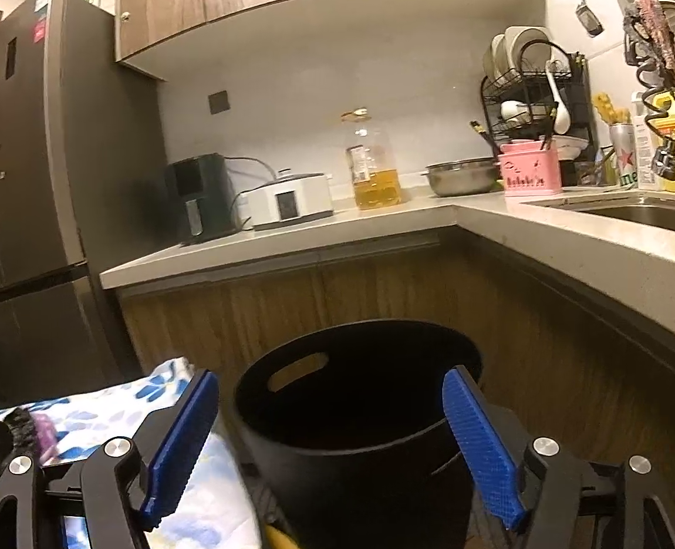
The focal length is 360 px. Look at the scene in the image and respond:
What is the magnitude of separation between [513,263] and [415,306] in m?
0.359

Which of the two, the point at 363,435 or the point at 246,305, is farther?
the point at 246,305

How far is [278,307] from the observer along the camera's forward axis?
0.907m

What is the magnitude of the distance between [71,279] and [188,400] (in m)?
0.971

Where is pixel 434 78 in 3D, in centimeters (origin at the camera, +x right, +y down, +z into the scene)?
(38.5, -77.6, 125.6)

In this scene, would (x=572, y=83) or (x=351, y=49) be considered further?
(x=351, y=49)

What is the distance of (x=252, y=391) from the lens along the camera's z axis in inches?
13.38

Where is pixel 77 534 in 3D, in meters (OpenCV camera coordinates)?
(-0.230, 0.229, 0.194)

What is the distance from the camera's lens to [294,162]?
1.358 metres

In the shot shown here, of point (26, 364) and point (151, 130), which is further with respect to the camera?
point (151, 130)

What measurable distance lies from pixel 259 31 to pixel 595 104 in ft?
3.721

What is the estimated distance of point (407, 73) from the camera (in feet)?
4.127

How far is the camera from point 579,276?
295 millimetres

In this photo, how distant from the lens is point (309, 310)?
35.58 inches

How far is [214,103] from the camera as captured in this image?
4.360 feet

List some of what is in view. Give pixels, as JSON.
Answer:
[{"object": "black bin", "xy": [367, 440]}]

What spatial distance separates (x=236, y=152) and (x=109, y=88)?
58.1cm

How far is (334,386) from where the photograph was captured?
16.60 inches
